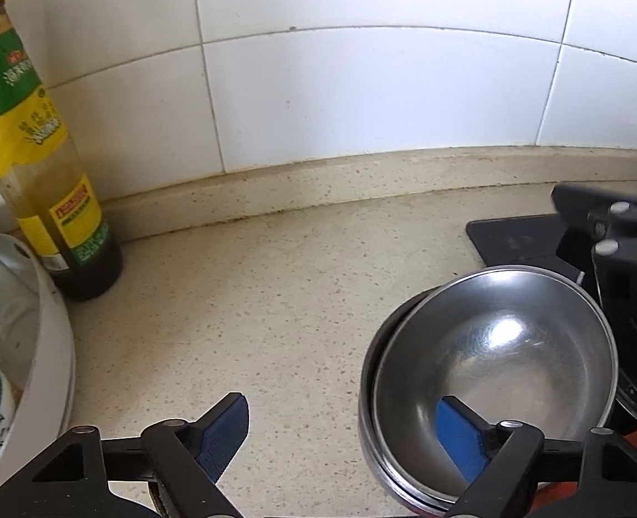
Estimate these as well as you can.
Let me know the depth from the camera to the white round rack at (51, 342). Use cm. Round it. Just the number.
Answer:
23
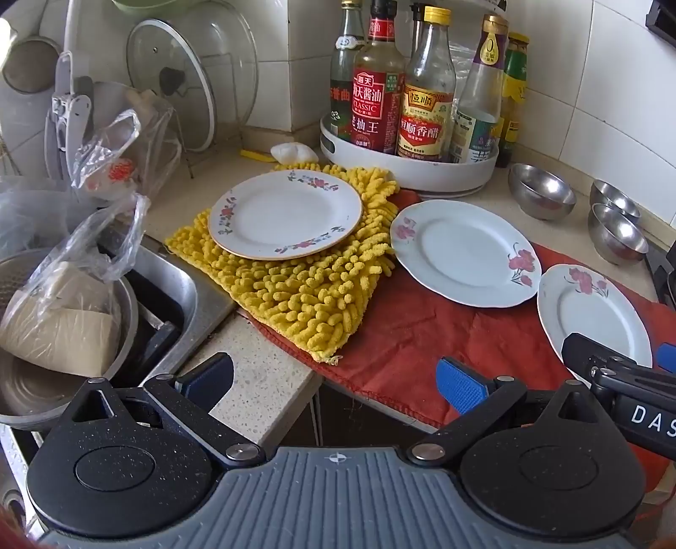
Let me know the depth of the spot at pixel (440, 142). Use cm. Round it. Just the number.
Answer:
36
